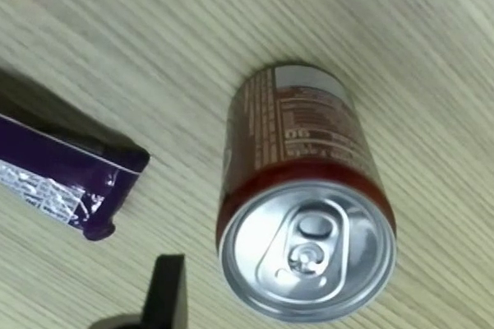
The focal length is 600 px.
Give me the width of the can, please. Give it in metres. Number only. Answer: 0.050
